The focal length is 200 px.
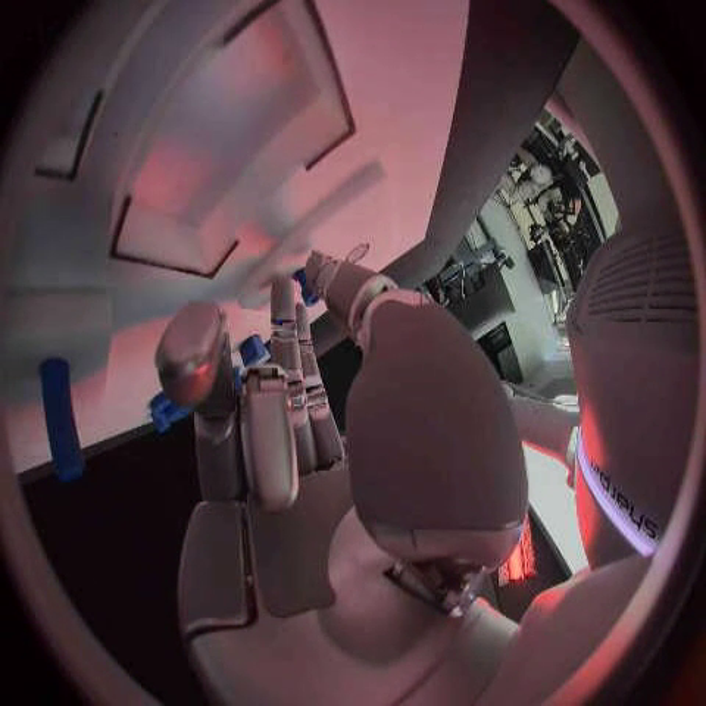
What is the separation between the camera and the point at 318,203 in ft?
0.284

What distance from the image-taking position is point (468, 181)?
147 mm

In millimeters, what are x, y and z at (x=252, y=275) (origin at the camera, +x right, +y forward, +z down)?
(-56, 105, -36)

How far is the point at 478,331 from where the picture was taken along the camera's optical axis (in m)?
1.245

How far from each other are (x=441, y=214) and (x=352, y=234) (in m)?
0.134

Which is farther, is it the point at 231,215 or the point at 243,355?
the point at 243,355

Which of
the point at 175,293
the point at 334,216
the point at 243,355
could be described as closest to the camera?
the point at 175,293

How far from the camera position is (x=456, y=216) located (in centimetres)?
22.4

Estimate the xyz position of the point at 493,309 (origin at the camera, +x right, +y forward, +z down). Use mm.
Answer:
(1038, 1167, -244)

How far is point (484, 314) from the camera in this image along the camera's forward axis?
1.209 metres

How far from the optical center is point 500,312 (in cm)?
113.8

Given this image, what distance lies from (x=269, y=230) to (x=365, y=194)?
58 millimetres

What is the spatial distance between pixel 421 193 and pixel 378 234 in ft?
0.147

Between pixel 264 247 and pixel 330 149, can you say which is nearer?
pixel 330 149

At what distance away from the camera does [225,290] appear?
10.0 centimetres

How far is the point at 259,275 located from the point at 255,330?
0.227ft

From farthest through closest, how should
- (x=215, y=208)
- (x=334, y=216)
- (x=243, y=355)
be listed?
(x=243, y=355), (x=334, y=216), (x=215, y=208)

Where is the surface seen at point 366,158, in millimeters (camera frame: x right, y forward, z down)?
(9, 78, -76)

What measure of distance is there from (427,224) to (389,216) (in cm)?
8.4

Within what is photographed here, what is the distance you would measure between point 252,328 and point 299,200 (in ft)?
0.361

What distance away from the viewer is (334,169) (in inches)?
2.92

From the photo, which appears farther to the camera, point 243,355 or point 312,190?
point 243,355

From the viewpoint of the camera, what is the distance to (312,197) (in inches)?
3.21
